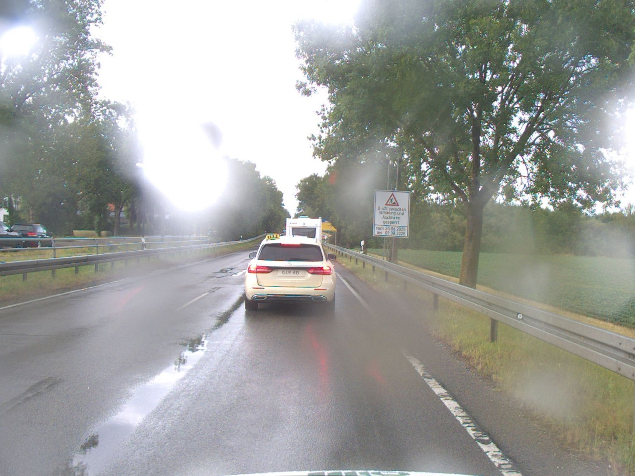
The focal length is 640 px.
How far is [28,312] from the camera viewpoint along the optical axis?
1254cm

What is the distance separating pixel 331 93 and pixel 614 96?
8135 millimetres

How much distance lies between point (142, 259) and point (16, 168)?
2068 cm

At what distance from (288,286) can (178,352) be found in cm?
398

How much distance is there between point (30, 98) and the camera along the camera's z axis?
2099 inches

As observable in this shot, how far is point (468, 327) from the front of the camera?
10.2 meters

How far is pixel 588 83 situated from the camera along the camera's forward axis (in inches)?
655

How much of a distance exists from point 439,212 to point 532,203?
12502 mm

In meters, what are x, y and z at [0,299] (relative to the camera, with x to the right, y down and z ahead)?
(-6.94, 1.29, 14.14)

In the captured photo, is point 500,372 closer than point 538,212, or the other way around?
point 500,372

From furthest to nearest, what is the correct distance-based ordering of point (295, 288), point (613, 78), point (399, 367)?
point (613, 78) → point (295, 288) → point (399, 367)

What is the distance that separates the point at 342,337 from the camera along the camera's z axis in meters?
9.76

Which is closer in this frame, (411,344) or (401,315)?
(411,344)

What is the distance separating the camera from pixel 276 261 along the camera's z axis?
12.1 meters

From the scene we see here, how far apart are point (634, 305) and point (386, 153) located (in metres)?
17.5

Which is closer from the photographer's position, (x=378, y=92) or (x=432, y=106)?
(x=432, y=106)

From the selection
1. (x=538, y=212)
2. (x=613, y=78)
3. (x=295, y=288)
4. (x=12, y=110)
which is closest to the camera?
(x=295, y=288)

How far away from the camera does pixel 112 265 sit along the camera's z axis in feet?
82.9

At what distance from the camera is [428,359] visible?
8.12m

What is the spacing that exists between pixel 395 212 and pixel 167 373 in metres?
29.6

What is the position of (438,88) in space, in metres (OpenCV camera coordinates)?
(3.44, -4.04, 18.14)

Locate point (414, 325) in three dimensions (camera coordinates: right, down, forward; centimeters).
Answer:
(170, 145, 1115)

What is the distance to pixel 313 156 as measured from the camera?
4169cm
